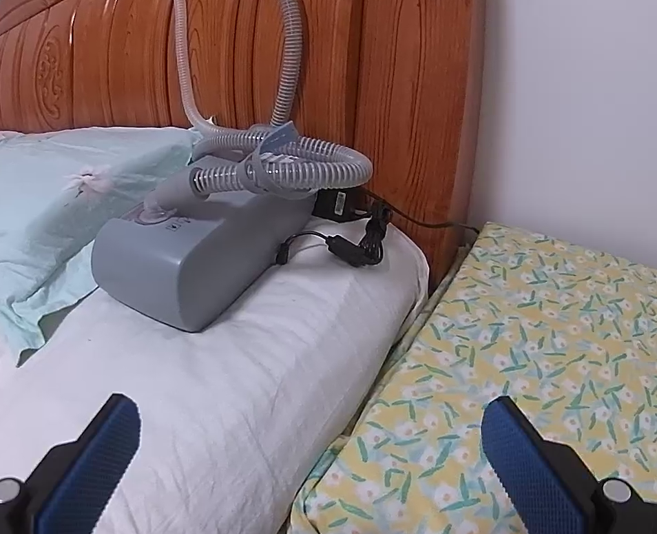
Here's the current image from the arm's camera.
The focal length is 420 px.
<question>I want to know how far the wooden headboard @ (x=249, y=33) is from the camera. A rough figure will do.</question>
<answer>0.52 metres</answer>
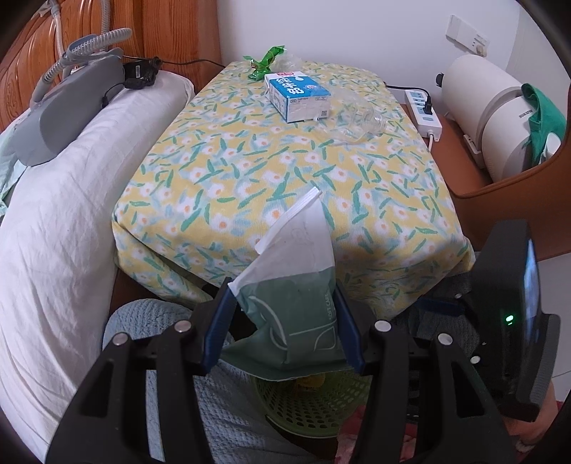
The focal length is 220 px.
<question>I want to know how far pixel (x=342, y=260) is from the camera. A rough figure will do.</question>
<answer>0.20 metres</answer>
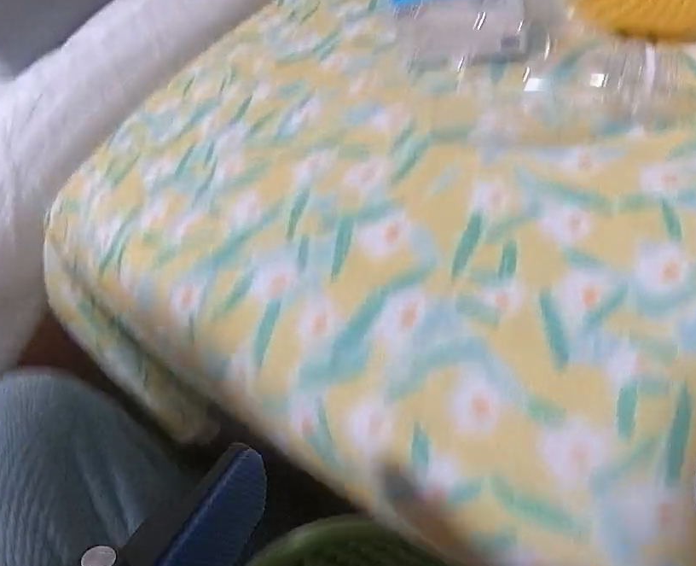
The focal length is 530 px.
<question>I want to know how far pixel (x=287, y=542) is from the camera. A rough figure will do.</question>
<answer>0.36 metres</answer>
